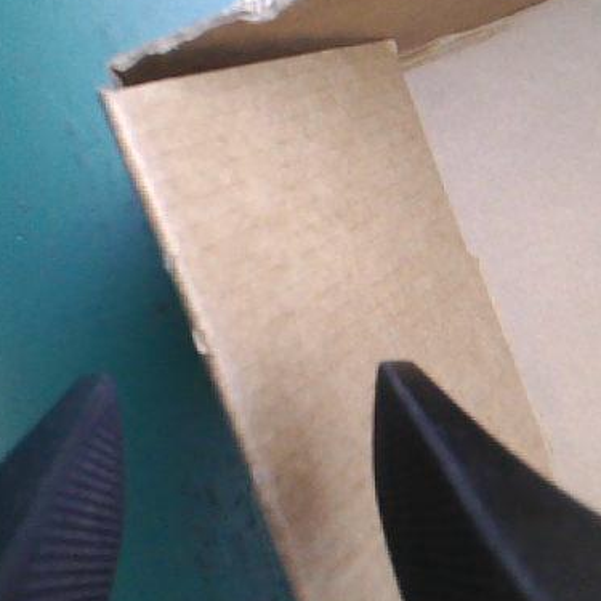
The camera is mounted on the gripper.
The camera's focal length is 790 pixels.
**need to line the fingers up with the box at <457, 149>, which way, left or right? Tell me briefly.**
With the gripper as reference, the box at <457, 149> sits to the right.

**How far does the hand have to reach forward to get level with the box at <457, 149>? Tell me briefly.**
To be level with the box at <457, 149>, the gripper must still advance 14.2 cm.

